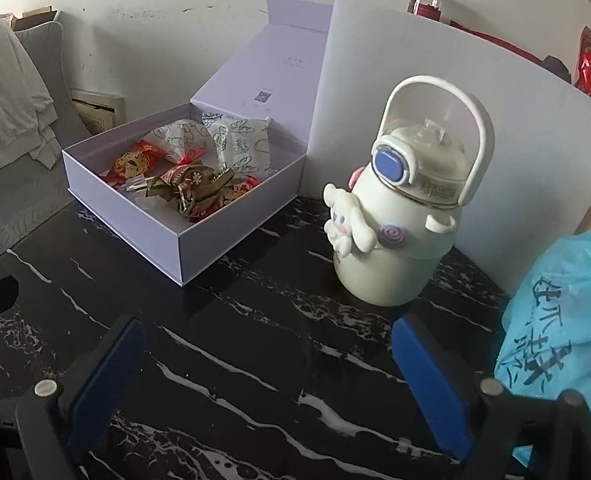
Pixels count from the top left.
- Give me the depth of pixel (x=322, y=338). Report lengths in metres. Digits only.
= 0.267
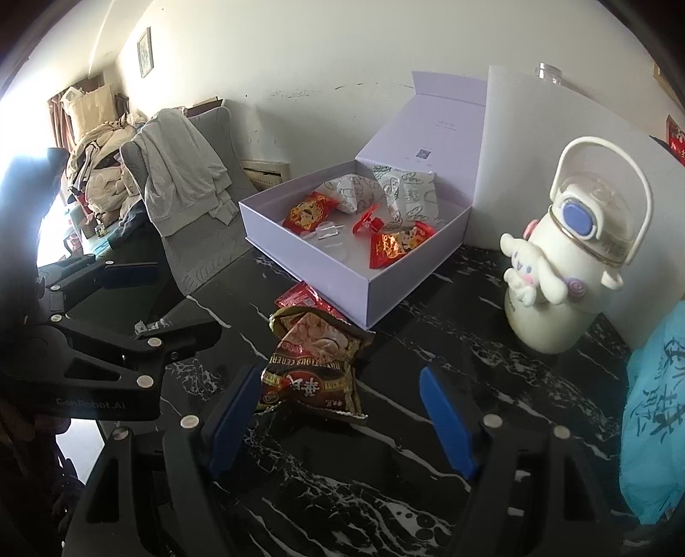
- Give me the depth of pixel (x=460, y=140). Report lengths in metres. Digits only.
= 0.326
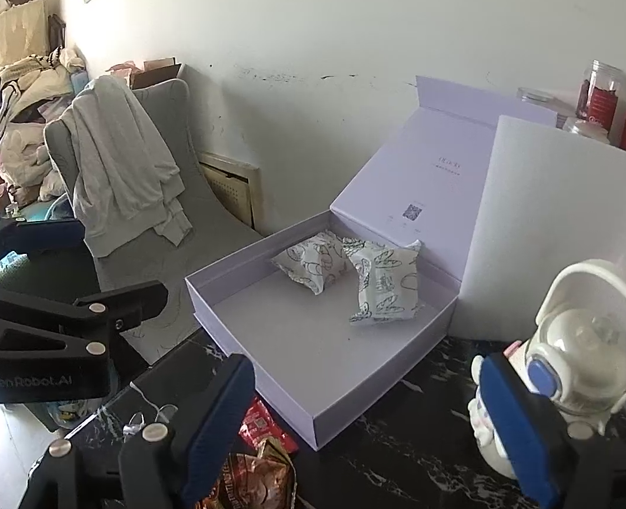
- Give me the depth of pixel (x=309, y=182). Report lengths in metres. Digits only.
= 0.885
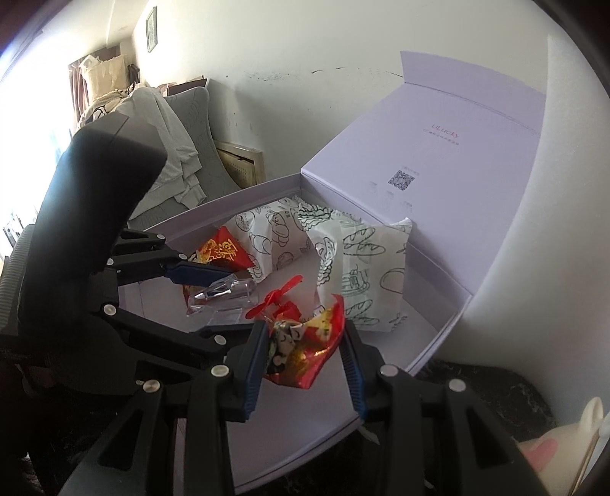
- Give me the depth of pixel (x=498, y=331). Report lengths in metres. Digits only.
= 0.115
